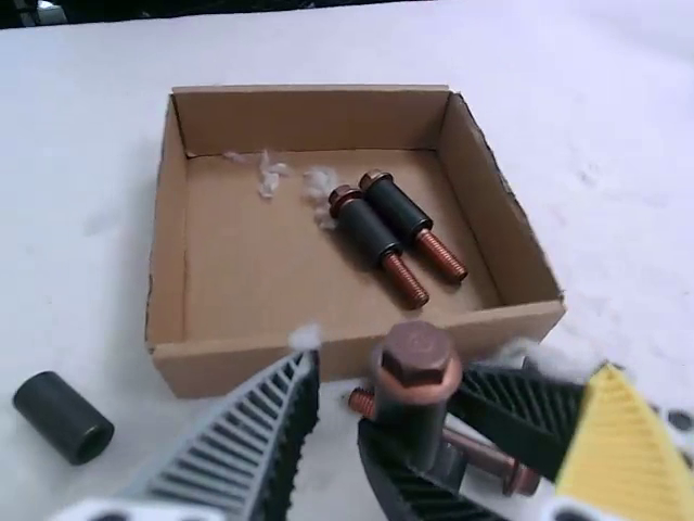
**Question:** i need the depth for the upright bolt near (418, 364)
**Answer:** 0.104 m

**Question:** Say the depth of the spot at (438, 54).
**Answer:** 0.382 m

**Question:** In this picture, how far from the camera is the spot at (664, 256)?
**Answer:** 0.261 m

